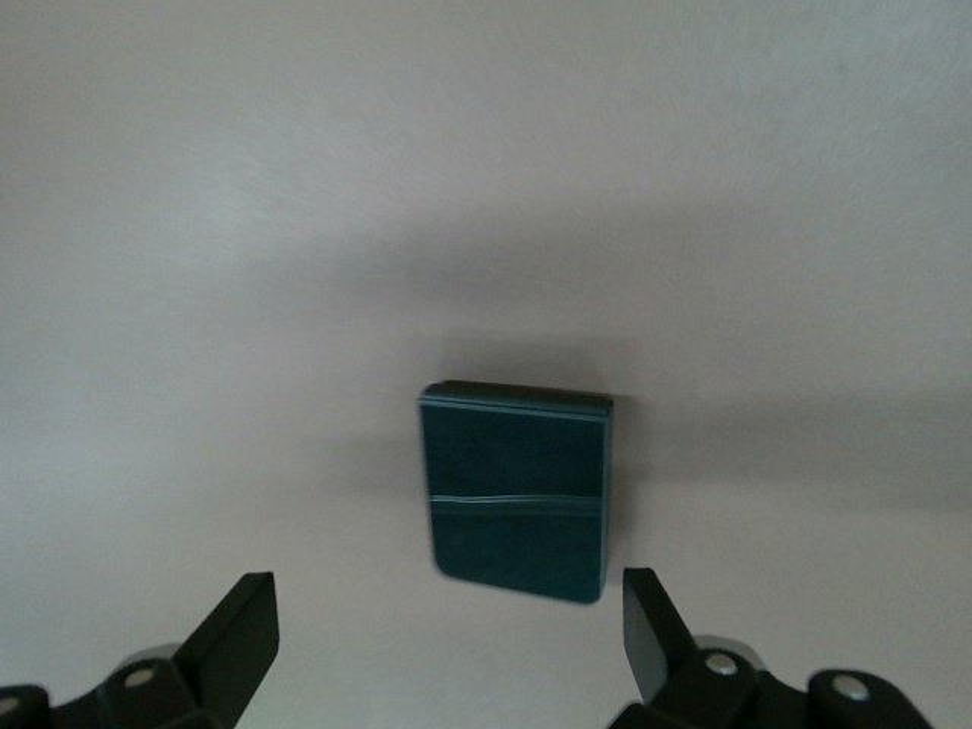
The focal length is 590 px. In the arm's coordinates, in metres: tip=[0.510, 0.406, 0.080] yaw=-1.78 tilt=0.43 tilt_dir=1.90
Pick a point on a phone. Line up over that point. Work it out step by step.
Phone: pixel (515, 495)
Going straight down, the gripper lands at: (510, 490)
Offset right in the image ~ 0.001 m
Offset up in the image ~ -0.002 m
Image right, in the arm's axes = (cos(yaw), sin(yaw)) = (cos(-1.78), sin(-1.78)) = (-0.208, -0.978)
Image up, in the arm's axes = (-sin(yaw), cos(yaw)) = (0.978, -0.208)
Move = offset right * image right + offset up * image up = 0.001 * (-0.208, -0.978) + (-0.002) * (0.978, -0.208) = (-0.002, -0.001) m
Goal = tip + move = (0.510, 0.406) + (-0.002, -0.001) = (0.508, 0.405) m
Length of the move = sqrt((-0.002)**2 + (-0.001)**2) = 0.002 m
Lined up before the move (within 0.02 m)? 0.002 < 0.02, so yes
